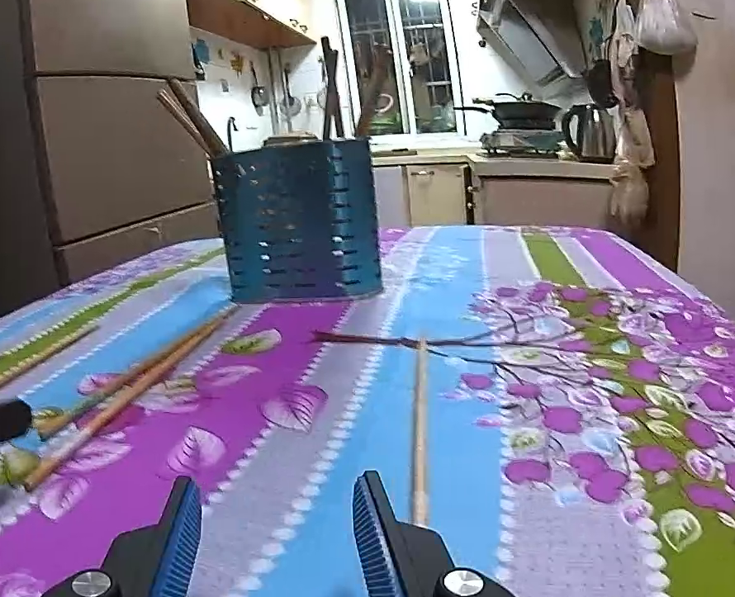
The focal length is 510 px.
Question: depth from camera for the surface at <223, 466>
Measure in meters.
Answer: 0.209

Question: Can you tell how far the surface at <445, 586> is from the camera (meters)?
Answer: 0.073

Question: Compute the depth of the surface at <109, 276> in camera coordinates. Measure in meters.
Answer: 0.671

